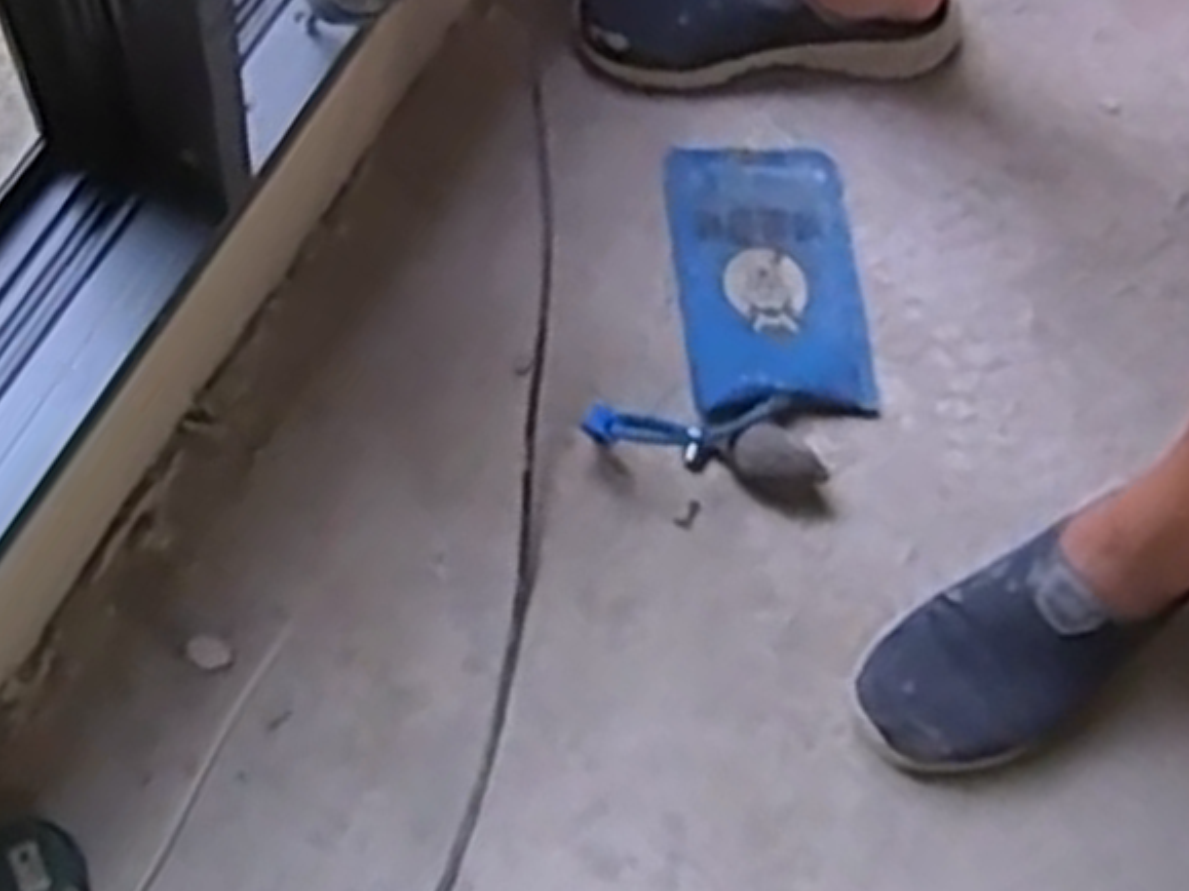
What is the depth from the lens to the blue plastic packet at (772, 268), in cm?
113.7
